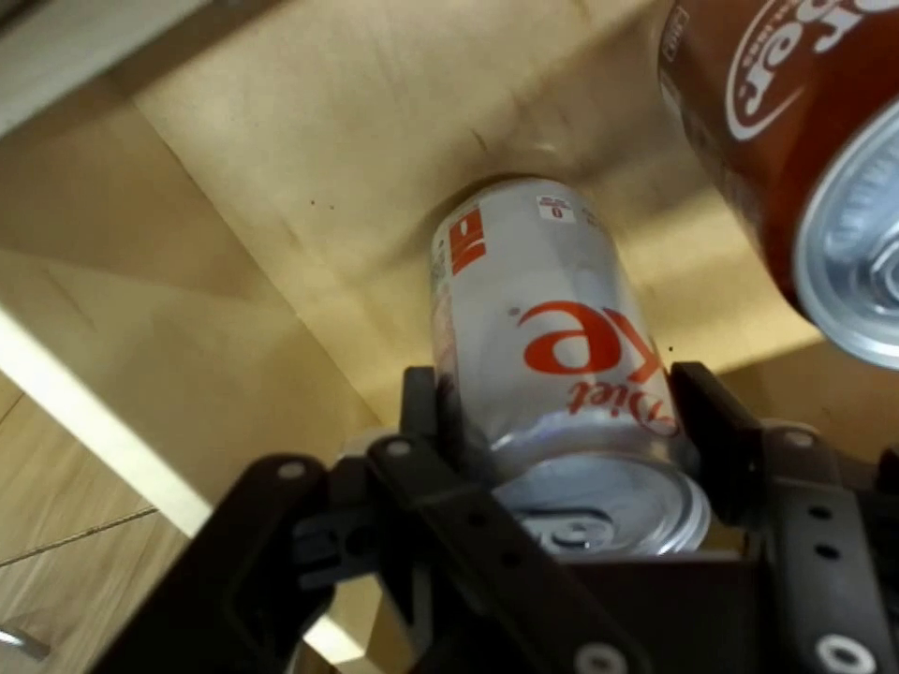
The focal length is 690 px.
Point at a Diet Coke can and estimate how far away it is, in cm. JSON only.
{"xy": [554, 385], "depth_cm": 13.6}
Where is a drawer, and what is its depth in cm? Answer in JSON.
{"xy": [63, 595], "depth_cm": 36.5}
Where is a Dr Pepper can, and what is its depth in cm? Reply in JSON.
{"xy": [846, 99], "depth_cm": 10.0}
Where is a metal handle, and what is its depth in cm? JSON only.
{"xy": [0, 635], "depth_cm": 32.9}
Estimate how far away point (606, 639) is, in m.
0.073
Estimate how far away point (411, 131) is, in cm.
20.1
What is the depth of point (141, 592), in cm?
33.5
